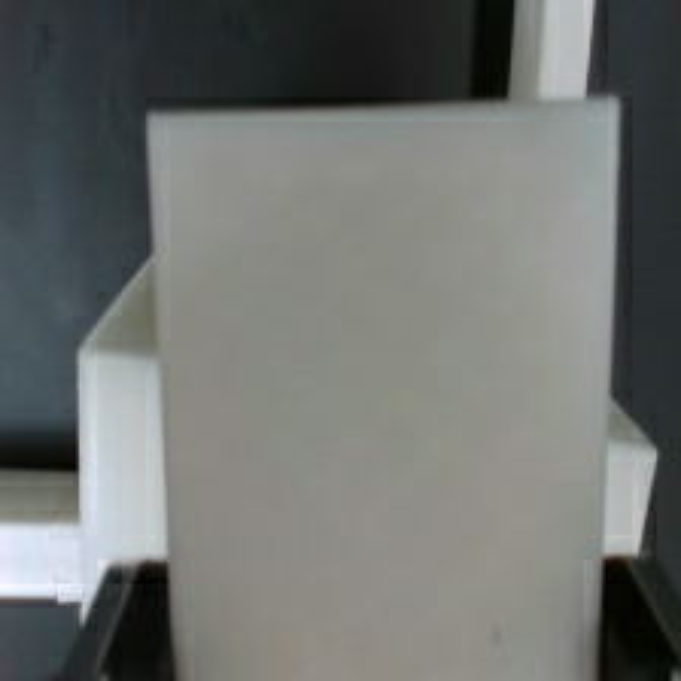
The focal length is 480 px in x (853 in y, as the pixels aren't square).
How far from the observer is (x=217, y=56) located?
0.210 m

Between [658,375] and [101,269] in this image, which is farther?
[658,375]

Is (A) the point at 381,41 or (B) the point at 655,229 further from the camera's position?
(B) the point at 655,229

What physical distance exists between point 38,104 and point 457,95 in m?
0.184

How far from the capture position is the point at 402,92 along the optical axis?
21.9 cm

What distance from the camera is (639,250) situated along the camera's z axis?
242mm

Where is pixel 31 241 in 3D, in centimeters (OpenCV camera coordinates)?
(-14.0, -2.3, 21.5)

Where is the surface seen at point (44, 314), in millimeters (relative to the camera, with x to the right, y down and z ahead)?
(-138, -5, 220)

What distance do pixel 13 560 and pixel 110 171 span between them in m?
0.106

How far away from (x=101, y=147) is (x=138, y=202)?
19 mm

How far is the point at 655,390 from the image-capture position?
0.255 m

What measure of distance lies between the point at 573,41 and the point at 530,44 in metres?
0.016

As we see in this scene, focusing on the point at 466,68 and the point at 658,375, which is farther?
the point at 658,375

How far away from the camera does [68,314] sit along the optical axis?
22.1 cm

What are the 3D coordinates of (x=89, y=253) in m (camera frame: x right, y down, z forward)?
(-0.116, -0.021, 0.218)

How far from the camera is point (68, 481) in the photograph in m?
0.226

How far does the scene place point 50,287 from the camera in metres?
0.219

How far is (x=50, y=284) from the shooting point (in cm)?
21.9

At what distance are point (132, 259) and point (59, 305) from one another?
35 mm

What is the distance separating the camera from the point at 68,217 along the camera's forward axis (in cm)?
21.5

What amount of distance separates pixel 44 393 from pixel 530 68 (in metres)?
0.233
